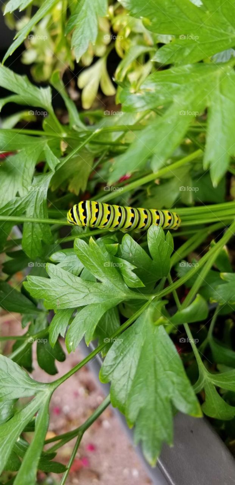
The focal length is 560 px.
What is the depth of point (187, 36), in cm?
18.2
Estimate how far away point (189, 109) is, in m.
0.171
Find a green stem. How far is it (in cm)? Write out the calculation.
Position in the image: (153, 175)
Edges: (99, 201), (202, 152)
Size in pixels = √((202 − 99)² + (201 − 152)²) = 114 px
Real size ≈ 4.9 cm
Depth = focal length × real size ÷ size in pixels = 560 × 4.9 ÷ 114 = 24.1 cm
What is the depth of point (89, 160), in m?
0.257
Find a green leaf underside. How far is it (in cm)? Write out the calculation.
Position in the image: (149, 382)
Edges: (139, 318), (155, 462)
Size in pixels = √((155 − 139)² + (462 − 318)²) = 145 px
Real size ≈ 4.5 cm
Depth = focal length × real size ÷ size in pixels = 560 × 4.5 ÷ 145 = 17.4 cm
